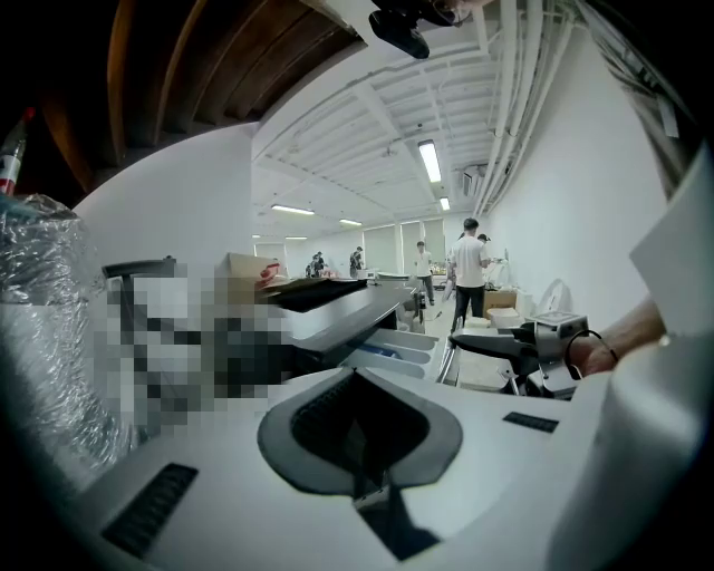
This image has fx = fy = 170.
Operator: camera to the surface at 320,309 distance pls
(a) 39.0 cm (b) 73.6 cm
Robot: a
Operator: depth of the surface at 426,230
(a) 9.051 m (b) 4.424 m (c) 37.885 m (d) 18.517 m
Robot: b
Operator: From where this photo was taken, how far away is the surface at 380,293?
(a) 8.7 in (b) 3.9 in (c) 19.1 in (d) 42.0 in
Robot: c
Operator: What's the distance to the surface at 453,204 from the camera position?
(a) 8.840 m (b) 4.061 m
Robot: b
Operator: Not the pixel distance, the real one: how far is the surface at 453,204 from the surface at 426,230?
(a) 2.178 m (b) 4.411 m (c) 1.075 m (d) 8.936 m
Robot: c
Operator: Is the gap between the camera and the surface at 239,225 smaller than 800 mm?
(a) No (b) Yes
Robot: a
